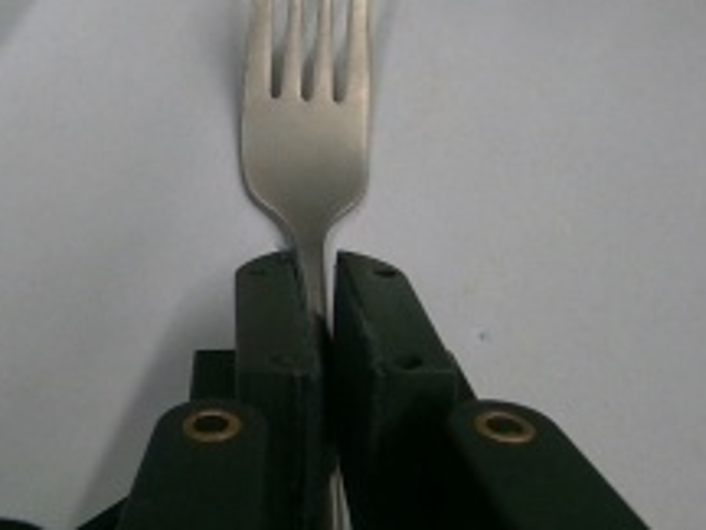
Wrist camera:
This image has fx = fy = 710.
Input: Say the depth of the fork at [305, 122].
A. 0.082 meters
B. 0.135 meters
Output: B
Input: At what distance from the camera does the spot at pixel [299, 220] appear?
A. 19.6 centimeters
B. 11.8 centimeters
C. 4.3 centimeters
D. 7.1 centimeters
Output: B
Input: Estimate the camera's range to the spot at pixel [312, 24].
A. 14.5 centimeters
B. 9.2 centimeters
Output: A
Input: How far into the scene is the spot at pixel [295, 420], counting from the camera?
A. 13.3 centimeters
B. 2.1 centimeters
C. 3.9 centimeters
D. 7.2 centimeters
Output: D
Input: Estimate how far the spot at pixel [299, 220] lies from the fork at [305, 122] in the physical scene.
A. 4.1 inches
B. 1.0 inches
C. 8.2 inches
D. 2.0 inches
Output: B
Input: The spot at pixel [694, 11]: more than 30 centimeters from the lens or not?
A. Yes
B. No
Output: B
